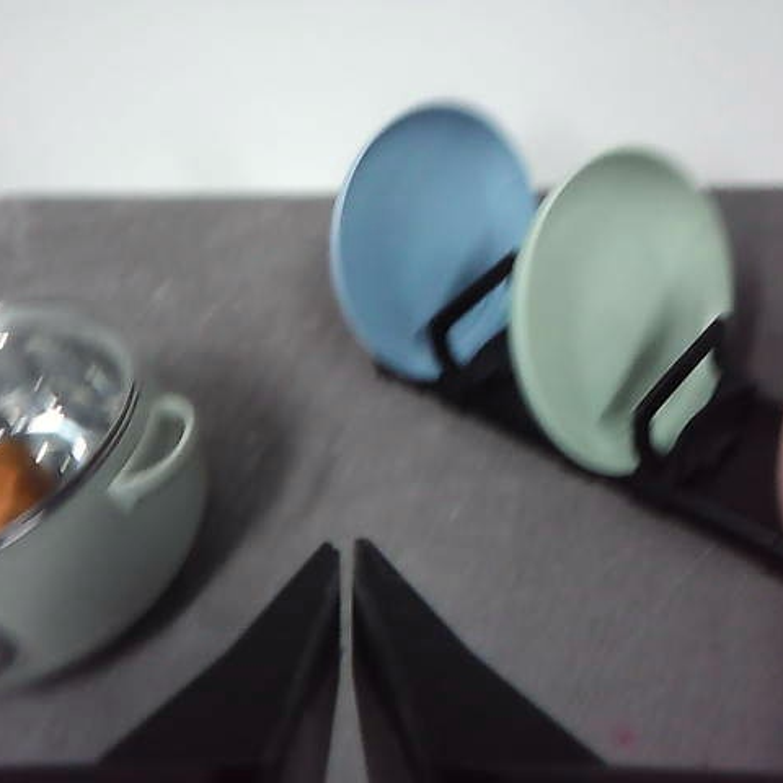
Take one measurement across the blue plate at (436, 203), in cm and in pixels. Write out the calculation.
Physical size ≈ 18.9 cm
Opposite edges: (355, 335), (488, 122)
Size in the image = √((488 − 355)² + (335 − 122)²) = 251 px
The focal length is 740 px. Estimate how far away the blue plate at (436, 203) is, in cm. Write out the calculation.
Depth = focal length × physical size ÷ size in the image = 740 × 18.9 ÷ 251 = 55.7 cm
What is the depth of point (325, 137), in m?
0.81
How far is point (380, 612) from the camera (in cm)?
9.8
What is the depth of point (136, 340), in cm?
72.5
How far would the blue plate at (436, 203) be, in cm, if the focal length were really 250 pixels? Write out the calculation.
Depth = focal length × physical size ÷ size in the image = 250 × 18.9 ÷ 251 = 18.8 cm
